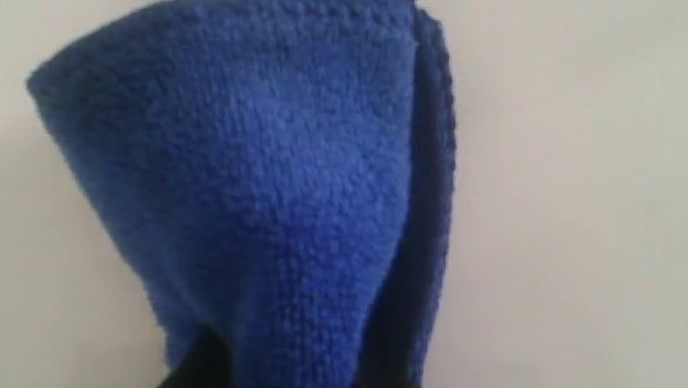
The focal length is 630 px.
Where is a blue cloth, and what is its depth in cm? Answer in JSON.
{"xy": [256, 142], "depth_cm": 9.0}
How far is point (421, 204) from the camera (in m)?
0.135
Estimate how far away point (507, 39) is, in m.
0.137
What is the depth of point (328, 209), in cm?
9.2
